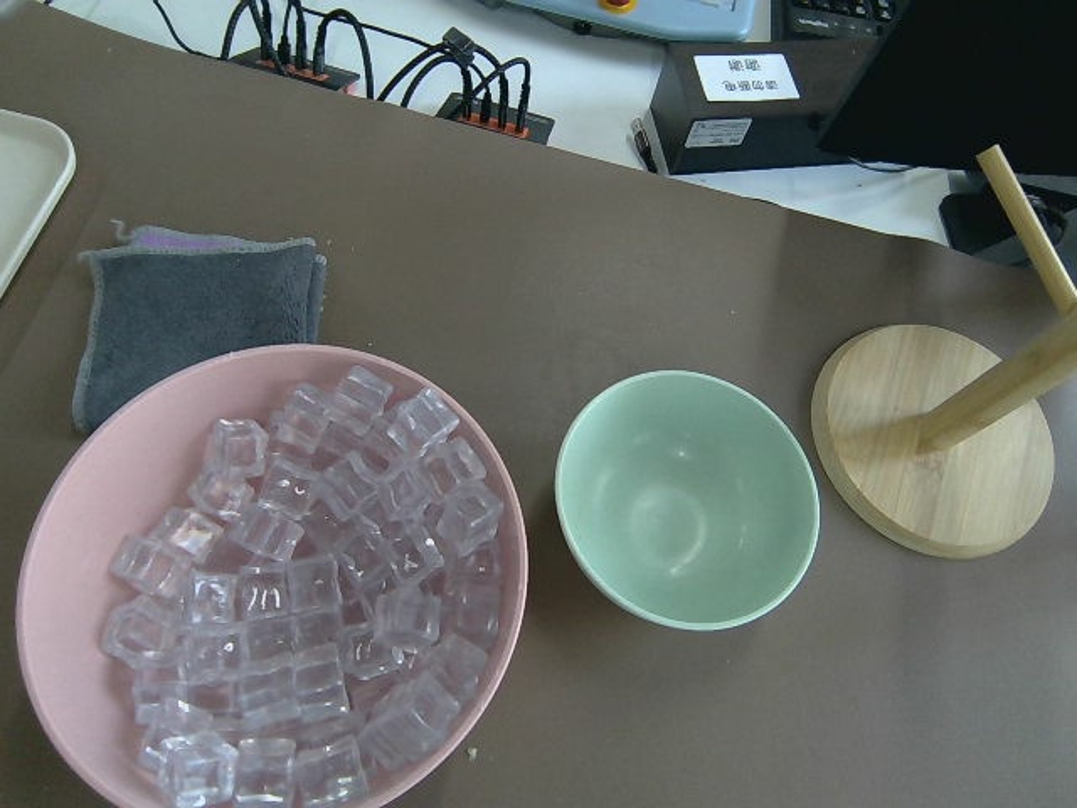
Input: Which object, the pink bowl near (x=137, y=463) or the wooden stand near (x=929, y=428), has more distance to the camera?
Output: The wooden stand
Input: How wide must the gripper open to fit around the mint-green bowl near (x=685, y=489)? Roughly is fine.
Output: Approx. 13 cm
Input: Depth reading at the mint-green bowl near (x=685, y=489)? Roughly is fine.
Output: Approx. 44 cm
